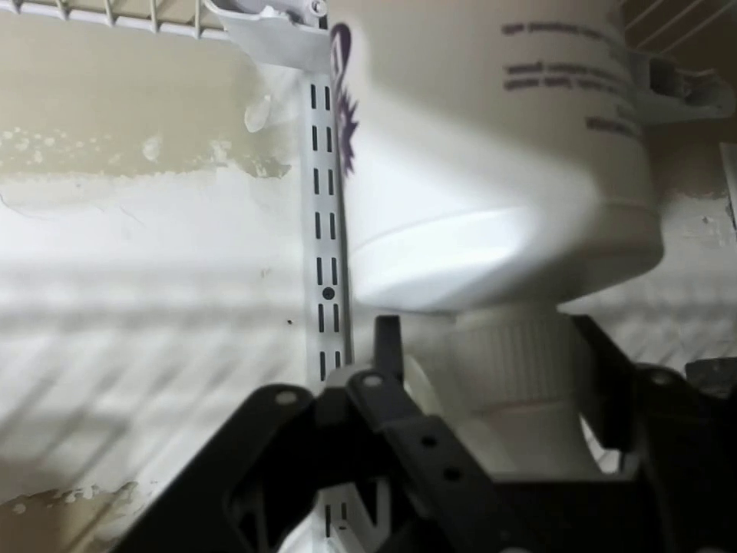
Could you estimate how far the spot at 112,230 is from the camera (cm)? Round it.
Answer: ~36 cm
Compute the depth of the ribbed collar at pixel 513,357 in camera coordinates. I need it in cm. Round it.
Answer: ~14 cm
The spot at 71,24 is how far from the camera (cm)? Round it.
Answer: ~37 cm
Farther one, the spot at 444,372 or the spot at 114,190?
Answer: The spot at 114,190
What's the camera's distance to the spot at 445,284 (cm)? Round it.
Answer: ~13 cm
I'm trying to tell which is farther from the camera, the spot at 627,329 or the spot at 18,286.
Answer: The spot at 627,329
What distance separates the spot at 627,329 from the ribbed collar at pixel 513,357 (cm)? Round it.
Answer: ~37 cm
